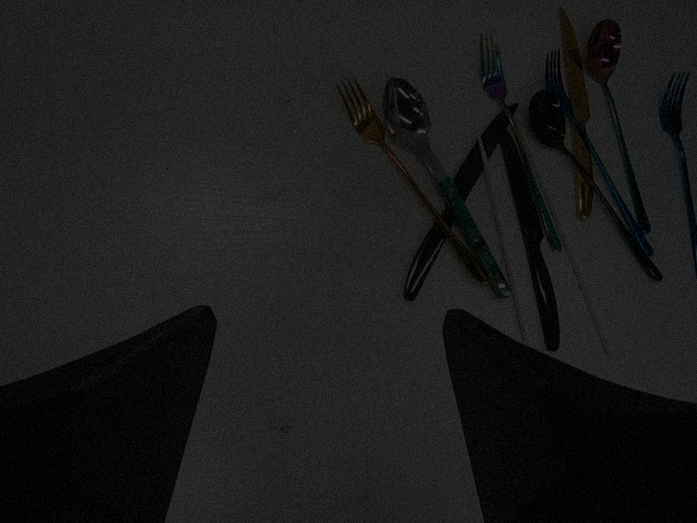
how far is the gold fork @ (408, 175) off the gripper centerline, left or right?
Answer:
right 6.0cm
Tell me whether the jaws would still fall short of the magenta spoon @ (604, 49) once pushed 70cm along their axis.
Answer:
no
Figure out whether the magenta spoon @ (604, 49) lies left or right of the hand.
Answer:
right
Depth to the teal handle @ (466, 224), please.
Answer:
36.0cm
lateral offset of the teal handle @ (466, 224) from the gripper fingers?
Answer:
right 10.8cm
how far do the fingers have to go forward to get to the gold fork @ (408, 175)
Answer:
21.5cm
